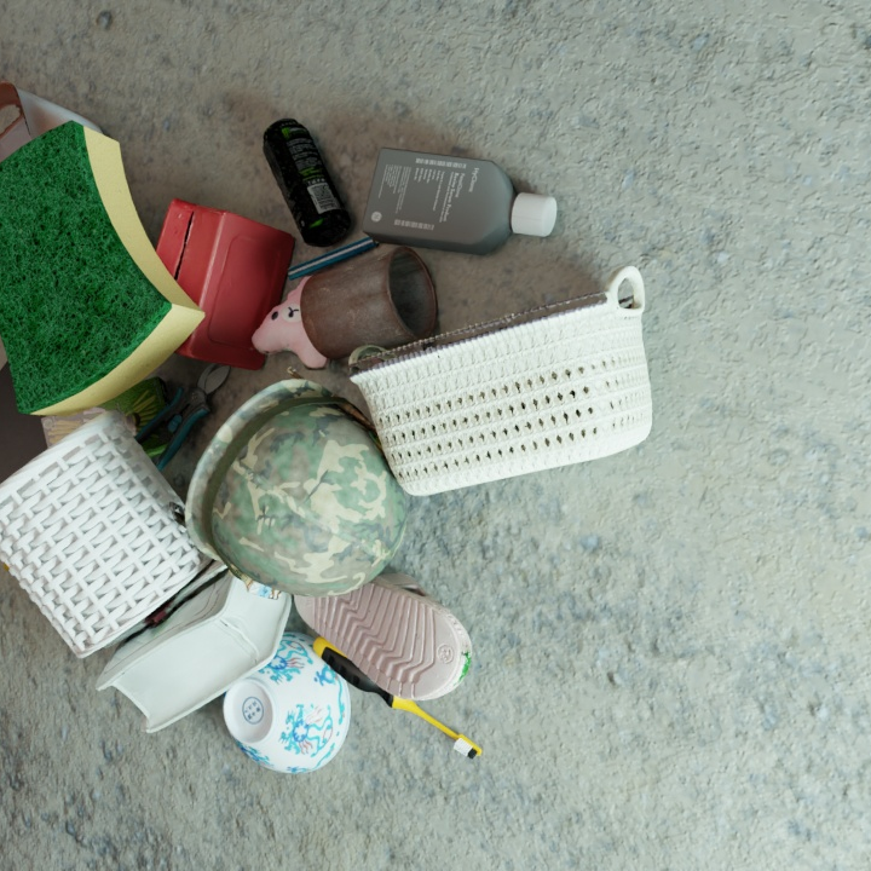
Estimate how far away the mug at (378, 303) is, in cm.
107.5
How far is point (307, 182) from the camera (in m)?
1.117
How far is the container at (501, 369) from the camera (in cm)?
94.0
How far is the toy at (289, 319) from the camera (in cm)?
113.9
